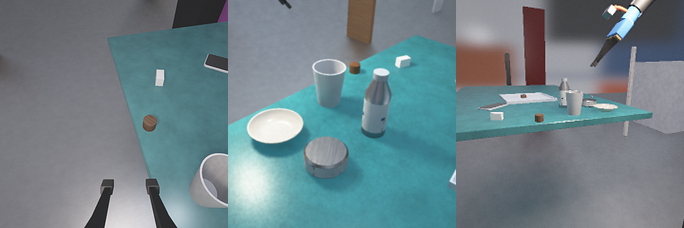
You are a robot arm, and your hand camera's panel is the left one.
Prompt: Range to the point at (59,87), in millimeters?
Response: 1410 mm

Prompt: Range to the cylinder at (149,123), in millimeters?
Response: 393 mm

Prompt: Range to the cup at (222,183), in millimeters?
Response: 298 mm

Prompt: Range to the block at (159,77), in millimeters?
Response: 478 mm

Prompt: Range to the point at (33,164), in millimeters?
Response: 1040 mm

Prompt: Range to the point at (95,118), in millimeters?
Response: 1205 mm

